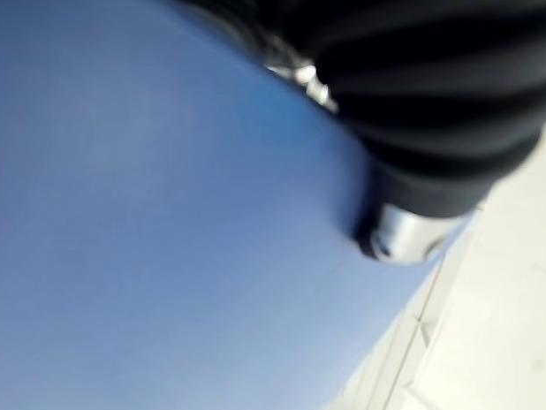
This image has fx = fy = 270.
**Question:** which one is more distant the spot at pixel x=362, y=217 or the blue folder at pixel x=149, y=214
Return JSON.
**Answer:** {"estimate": "spot at pixel x=362, y=217"}

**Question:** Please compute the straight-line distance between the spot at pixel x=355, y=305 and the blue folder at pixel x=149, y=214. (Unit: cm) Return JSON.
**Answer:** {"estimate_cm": 7.7}

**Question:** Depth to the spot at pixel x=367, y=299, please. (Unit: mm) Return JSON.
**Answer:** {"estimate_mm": 96}

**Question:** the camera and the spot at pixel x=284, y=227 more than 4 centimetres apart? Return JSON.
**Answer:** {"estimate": true}

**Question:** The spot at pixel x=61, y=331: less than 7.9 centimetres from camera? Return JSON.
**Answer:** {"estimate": true}

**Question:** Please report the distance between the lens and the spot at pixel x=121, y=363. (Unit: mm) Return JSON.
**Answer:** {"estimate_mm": 66}

